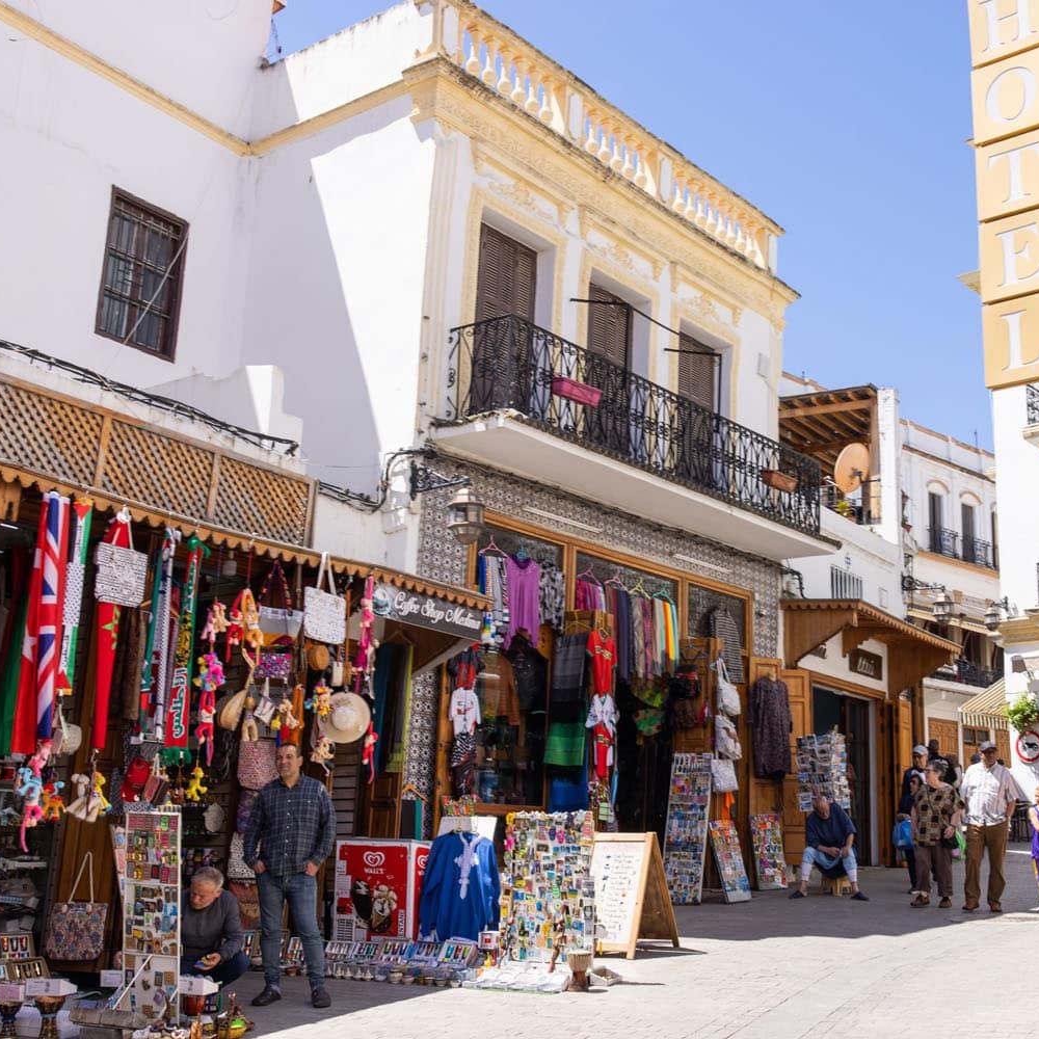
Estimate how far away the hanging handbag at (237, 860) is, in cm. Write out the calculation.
Edges: (237, 833), (233, 881)
Actual span ≈ 37.7 cm
Span in pixels = √((237 - 233)² + (881 - 833)²) = 48 px
Focal length ≈ 1310 px
Distance = focal length × actual span / span in pixels = 1310 × 37.7 / 48 = 1028.9 cm
